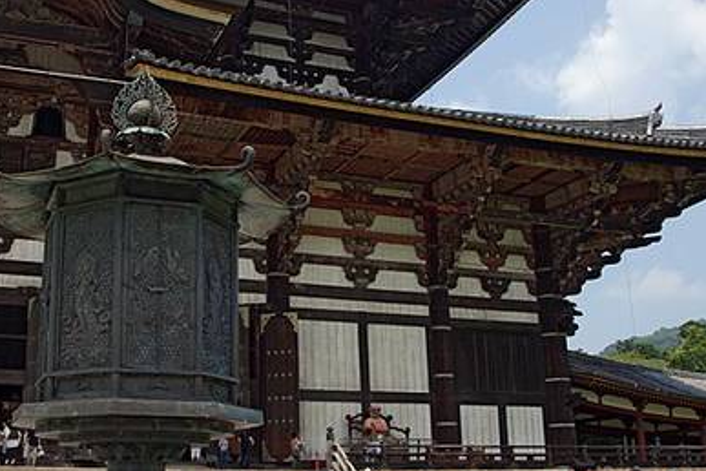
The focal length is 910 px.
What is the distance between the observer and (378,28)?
78.3 feet

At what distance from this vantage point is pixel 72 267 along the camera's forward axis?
571 cm

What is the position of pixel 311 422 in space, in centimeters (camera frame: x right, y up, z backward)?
(-94, -419, -2017)

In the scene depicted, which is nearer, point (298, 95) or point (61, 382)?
point (61, 382)

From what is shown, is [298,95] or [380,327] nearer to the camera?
[298,95]

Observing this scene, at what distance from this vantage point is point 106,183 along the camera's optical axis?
5695 mm

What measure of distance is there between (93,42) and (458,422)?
11.8 m

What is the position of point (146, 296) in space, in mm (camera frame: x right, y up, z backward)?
(-1275, -377, -5504)

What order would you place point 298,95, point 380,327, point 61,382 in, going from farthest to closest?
point 380,327
point 298,95
point 61,382

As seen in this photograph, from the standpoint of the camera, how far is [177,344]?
18.0 ft

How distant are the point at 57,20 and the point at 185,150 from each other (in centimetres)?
397

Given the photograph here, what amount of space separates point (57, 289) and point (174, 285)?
31.6 inches

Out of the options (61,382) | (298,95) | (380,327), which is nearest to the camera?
(61,382)

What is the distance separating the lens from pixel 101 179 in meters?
5.70

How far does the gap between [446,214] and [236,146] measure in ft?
18.0

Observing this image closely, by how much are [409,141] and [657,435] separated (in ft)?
58.7

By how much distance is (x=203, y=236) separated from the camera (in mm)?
5851

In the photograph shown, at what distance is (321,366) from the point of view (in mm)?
20566

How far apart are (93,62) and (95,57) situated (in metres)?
0.16

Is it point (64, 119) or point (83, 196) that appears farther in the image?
point (64, 119)

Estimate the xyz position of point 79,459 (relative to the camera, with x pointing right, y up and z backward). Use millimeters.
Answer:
(-5535, -4534, -17740)

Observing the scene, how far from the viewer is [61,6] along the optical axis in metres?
19.5

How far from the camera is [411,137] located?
19.9 meters
